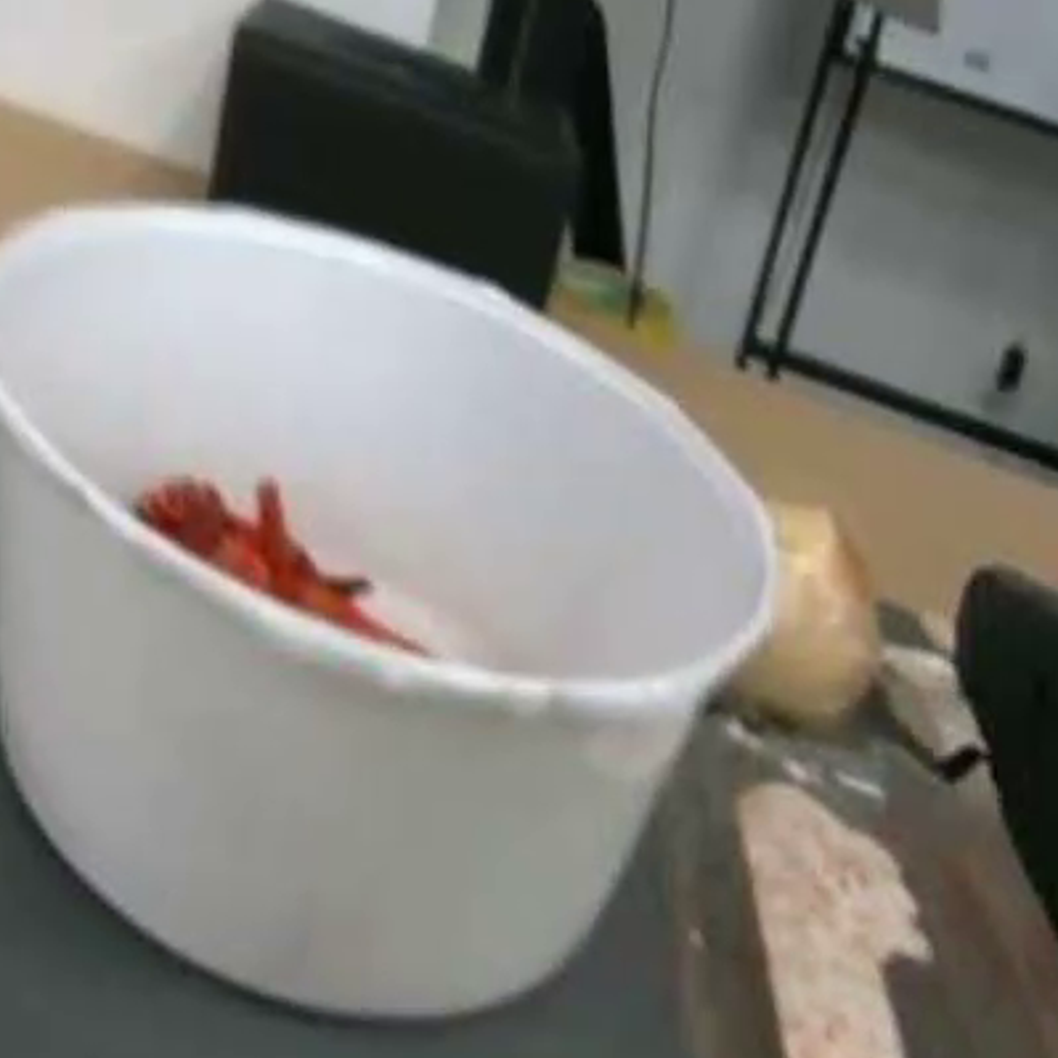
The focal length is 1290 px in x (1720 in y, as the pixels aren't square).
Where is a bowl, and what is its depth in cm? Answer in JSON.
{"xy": [364, 828], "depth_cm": 29.4}
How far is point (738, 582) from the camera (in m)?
0.35
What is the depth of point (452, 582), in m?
0.45
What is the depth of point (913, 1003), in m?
0.40
